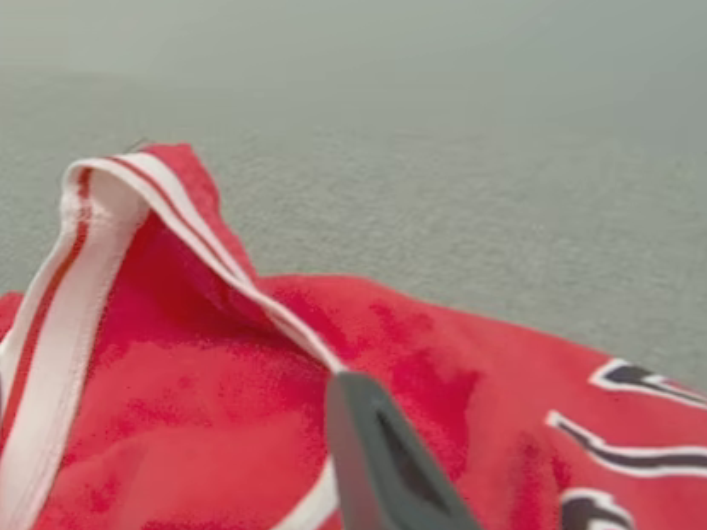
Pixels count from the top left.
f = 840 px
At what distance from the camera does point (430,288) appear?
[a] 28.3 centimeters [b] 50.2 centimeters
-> a
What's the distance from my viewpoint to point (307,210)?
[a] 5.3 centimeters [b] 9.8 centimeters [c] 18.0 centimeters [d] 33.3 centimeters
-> d
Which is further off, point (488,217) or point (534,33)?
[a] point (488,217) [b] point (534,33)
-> b
